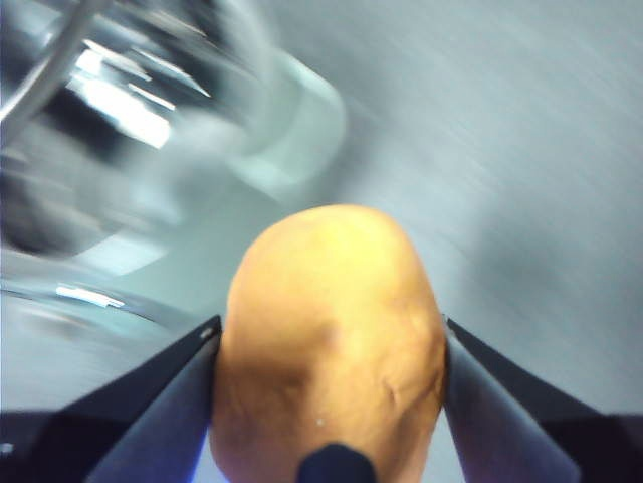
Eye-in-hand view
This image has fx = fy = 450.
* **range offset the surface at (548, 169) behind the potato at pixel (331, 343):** 0.240 m
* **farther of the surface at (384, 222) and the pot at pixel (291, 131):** the pot at pixel (291, 131)
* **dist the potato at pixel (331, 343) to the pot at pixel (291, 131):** 0.192 m
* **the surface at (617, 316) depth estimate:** 0.288 m
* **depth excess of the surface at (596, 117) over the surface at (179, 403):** 0.239 m
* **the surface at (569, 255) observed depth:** 0.307 m
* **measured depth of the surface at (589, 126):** 0.334 m
